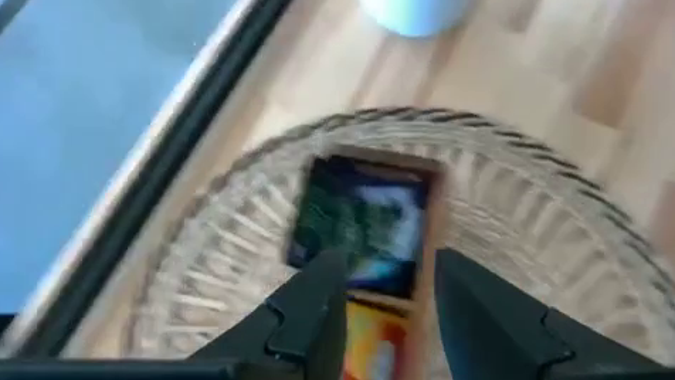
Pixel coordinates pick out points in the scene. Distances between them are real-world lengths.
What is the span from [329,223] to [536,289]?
0.15 m

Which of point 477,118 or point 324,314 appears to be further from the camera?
point 477,118

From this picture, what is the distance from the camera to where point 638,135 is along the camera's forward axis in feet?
1.06

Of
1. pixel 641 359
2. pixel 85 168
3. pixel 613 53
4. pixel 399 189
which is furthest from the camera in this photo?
pixel 85 168

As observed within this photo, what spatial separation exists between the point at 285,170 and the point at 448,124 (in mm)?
126

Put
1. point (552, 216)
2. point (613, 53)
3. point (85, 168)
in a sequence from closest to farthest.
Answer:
point (552, 216)
point (613, 53)
point (85, 168)

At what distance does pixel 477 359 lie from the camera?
79 millimetres

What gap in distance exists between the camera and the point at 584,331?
0.07 m

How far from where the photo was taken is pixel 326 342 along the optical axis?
0.237 ft

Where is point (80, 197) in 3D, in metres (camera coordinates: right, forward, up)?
(-0.724, 1.321, -0.022)

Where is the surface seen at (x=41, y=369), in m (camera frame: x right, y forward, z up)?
(-0.022, 0.035, -0.013)

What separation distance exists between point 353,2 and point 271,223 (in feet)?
0.65

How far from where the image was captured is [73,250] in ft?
1.10

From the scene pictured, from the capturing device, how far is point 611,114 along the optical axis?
32.9 centimetres

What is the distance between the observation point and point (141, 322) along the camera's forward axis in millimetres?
325

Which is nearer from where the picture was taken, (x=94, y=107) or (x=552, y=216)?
(x=552, y=216)

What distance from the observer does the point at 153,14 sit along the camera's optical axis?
1.48 metres

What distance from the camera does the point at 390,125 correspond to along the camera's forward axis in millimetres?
344

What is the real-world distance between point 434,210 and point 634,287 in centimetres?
14.8

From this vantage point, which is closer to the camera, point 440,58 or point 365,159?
point 365,159

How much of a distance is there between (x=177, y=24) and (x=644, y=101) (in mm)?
1419

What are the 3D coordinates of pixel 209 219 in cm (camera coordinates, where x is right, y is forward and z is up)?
(-9.3, 34.0, -2.1)

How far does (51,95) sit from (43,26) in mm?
268
